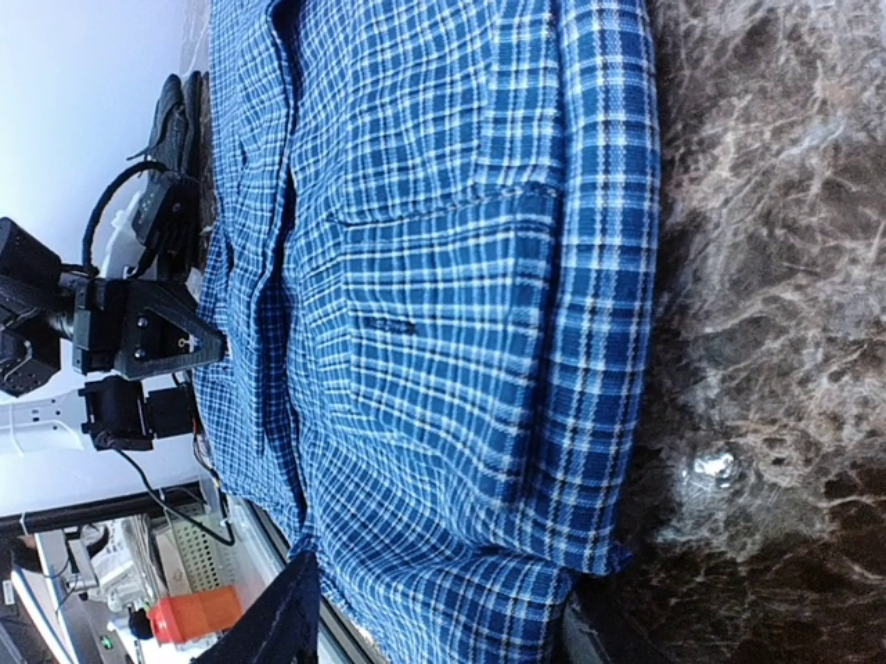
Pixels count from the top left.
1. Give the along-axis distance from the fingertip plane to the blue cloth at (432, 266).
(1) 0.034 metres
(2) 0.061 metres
1
